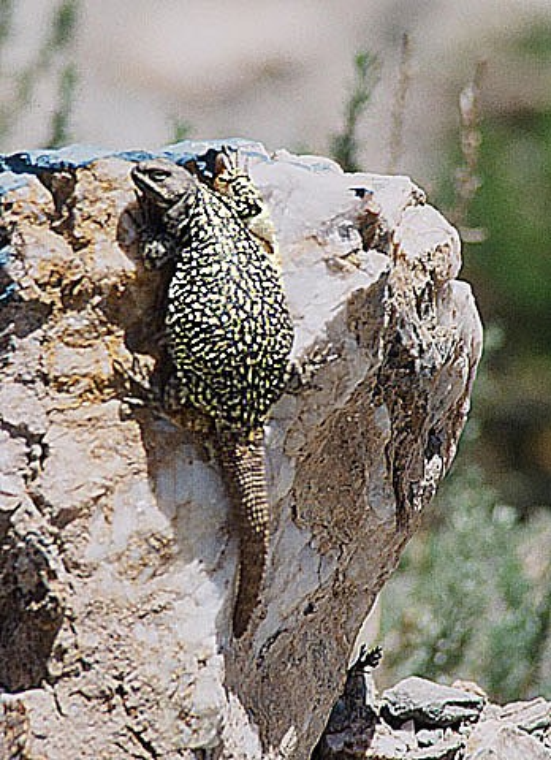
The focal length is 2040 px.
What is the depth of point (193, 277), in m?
1.367
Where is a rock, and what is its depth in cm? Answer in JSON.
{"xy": [429, 703], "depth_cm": 166.3}
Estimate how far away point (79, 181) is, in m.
1.383
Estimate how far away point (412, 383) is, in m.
1.506
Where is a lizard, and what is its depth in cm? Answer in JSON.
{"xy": [220, 334], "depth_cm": 135.6}
